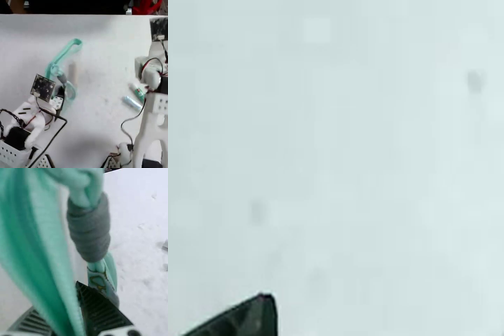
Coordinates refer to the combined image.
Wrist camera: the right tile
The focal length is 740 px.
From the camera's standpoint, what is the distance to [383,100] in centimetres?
35.6

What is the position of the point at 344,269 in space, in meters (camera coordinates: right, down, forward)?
(0.004, 0.044, 0.321)

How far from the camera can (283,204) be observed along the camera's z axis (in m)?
0.327

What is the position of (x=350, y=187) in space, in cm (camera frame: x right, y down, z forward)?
(0.7, 0.9, 33.6)

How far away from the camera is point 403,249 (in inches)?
12.97

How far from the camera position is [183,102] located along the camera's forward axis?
13.25 inches

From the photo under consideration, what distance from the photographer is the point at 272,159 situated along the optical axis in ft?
1.097

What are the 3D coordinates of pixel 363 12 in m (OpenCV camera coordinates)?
(0.014, -0.078, 0.373)

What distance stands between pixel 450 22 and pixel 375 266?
137mm

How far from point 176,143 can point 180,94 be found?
0.97 inches

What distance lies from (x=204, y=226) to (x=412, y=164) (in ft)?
0.331

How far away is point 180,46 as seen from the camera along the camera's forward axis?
347mm

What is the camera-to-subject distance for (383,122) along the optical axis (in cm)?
35.2

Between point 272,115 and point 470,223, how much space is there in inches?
4.11

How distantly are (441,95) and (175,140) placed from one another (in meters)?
0.130

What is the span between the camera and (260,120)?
0.341 m

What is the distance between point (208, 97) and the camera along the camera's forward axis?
1.116ft

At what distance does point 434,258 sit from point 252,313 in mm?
214
